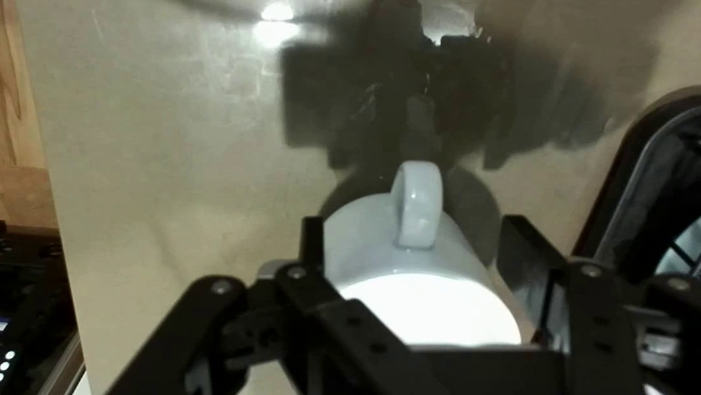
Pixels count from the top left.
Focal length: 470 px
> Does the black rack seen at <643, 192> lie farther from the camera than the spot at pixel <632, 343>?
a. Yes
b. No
a
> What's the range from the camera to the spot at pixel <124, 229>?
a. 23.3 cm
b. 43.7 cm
a
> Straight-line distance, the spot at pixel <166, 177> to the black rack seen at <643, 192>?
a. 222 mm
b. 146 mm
a
